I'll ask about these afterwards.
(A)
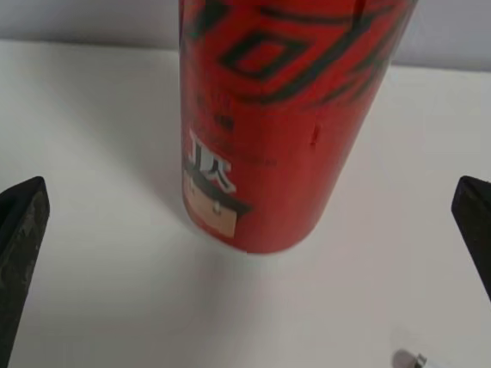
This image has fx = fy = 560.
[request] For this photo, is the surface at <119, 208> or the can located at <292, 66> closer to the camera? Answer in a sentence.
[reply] From the camera's viewpoint, the closer of the surface at <119, 208> and the can located at <292, 66> is the can located at <292, 66>.
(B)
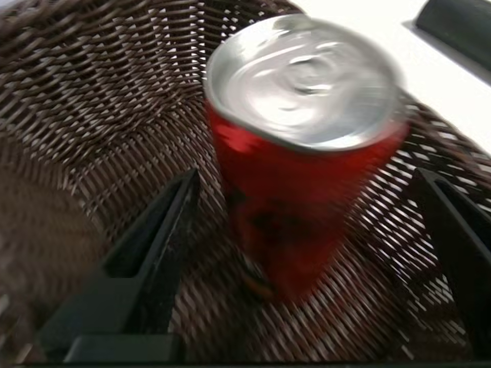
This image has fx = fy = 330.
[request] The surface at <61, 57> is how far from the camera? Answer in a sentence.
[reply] The photo places the surface at <61, 57> at a depth of 222 mm.
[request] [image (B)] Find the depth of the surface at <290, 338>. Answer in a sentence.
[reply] The surface at <290, 338> is at a depth of 210 mm.
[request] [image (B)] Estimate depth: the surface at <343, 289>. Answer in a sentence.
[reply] The surface at <343, 289> has a depth from the camera of 223 mm.
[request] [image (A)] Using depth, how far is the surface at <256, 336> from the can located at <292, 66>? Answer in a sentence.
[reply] The Euclidean distance from the surface at <256, 336> to the can located at <292, 66> measures 118 mm.
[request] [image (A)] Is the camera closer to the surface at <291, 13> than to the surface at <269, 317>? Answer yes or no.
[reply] yes
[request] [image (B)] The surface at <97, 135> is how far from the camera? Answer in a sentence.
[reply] The distance from the camera to the surface at <97, 135> is 259 mm.
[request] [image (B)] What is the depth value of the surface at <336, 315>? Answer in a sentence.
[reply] The distance between the camera and the surface at <336, 315> comes out to 216 mm.
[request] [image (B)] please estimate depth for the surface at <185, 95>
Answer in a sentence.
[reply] The estimated depth of the surface at <185, 95> from the camera is 292 mm.
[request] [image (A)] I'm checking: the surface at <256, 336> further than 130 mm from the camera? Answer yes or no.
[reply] yes
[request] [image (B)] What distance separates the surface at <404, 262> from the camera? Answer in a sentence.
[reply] The distance from the camera to the surface at <404, 262> is 216 mm.
